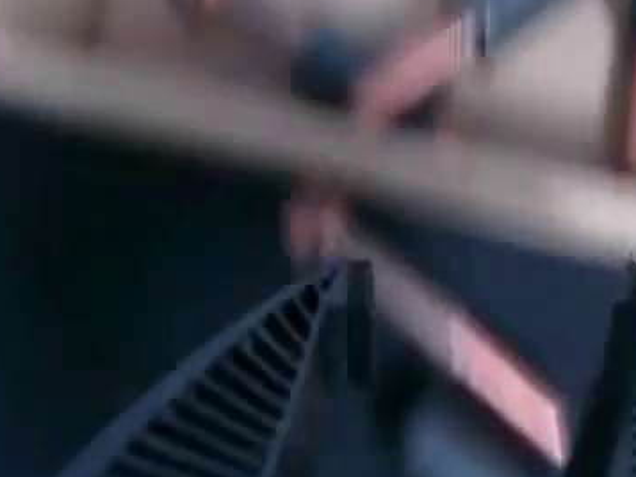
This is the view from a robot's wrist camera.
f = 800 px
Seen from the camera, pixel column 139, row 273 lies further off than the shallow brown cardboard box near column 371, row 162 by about 41 millimeters.
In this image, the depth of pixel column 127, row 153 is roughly 194 millimeters.
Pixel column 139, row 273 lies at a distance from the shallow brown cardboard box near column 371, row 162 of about 68 millimeters.
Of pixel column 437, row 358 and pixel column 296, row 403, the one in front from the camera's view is pixel column 296, row 403.
